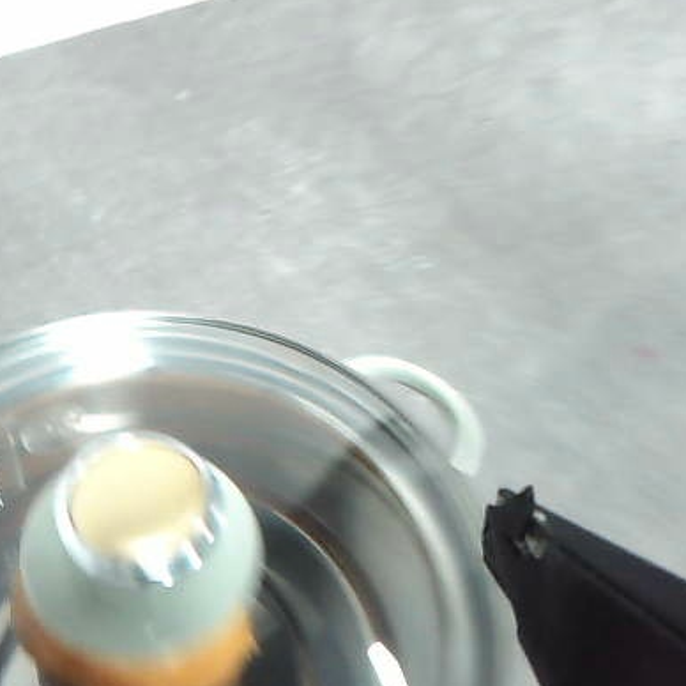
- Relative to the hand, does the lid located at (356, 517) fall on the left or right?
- Right, no doubt.
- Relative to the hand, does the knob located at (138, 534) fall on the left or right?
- Left, no doubt.
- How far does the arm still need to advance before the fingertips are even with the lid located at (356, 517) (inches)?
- Close to 7in.
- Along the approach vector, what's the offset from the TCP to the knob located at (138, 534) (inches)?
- About 3in, forward only.
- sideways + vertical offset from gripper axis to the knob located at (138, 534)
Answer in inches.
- Go 1in to the left and 2in down.
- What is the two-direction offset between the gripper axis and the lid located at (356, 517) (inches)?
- Move the gripper 2in to the right and 4in down.
